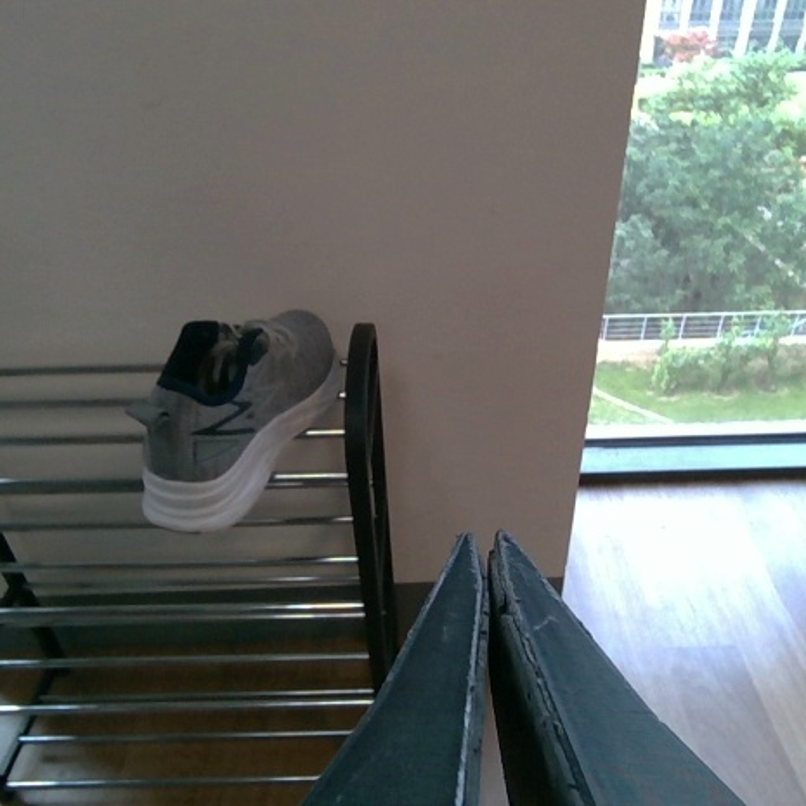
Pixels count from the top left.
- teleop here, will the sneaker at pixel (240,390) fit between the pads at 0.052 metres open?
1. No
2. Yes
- 1
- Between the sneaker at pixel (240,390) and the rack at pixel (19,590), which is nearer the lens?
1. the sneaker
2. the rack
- 1
